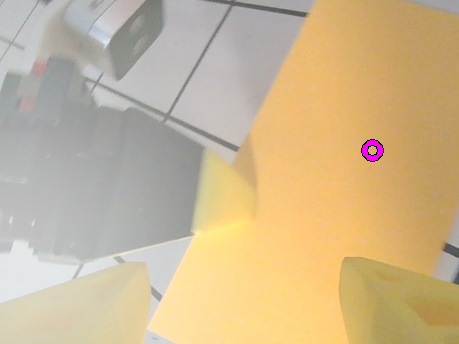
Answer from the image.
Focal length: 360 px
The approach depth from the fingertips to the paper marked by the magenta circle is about 9.8 centimeters.
